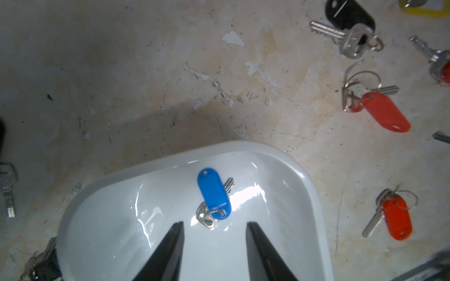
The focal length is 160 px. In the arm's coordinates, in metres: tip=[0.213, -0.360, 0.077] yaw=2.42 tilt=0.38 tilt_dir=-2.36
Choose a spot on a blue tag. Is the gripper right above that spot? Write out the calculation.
Blue tag: at (214, 194)
Where the gripper would land: (218, 190)
Gap right in the image: about -0.004 m
Gap up in the image: about -0.005 m
Image right, in the arm's axes = (cos(yaw), sin(yaw)) = (cos(2.42), sin(2.42)) = (-0.751, 0.661)
Image up, in the arm's axes = (-sin(yaw), cos(yaw)) = (-0.661, -0.751)
Move = gap right * image right + gap up * image up = -0.004 * (-0.751, 0.661) + (-0.005) * (-0.661, -0.751) = (0.006, 0.001) m
Goal = tip + move = (0.213, -0.360) + (0.006, 0.001) = (0.219, -0.359) m
Length of the move = sqrt(0.006^2 + 0.001^2) = 0.006 m
Lined up (within 0.02 m)? 0.006 < 0.02, so yes
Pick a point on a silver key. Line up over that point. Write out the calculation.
Silver key: at (204, 217)
Where the gripper would land: (218, 190)
Gap right in the image: about -0.015 m
Gap up in the image: about -0.029 m
Image right, in the arm's axes = (cos(yaw), sin(yaw)) = (cos(2.42), sin(2.42)) = (-0.751, 0.661)
Image up, in the arm's axes = (-sin(yaw), cos(yaw)) = (-0.661, -0.751)
Move = gap right * image right + gap up * image up = -0.015 * (-0.751, 0.661) + (-0.029) * (-0.661, -0.751) = (0.030, 0.012) m
Goal = tip + move = (0.213, -0.360) + (0.030, 0.012) = (0.243, -0.348) m
Length of the move = sqrt(0.030^2 + 0.012^2) = 0.032 m
Lined up before the move (within 0.02 m)? 0.032 >= 0.02, so no
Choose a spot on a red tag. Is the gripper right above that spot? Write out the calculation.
Red tag: at (380, 105)
Where the gripper would land: (218, 190)
Gap right in the image: about 0.156 m
Gap up in the image: about 0.074 m
Image right, in the arm's axes = (cos(yaw), sin(yaw)) = (cos(2.42), sin(2.42)) = (-0.751, 0.661)
Image up, in the arm's axes = (-sin(yaw), cos(yaw)) = (-0.661, -0.751)
Move = gap right * image right + gap up * image up = 0.156 * (-0.751, 0.661) + 0.074 * (-0.661, -0.751) = (-0.166, 0.048) m
Goal = tip + move = (0.213, -0.360) + (-0.166, 0.048) = (0.047, -0.312) m
Length of the move = sqrt((-0.166)^2 + 0.048^2) = 0.173 m
Lined up (within 0.02 m)? 0.173 >= 0.02, so no
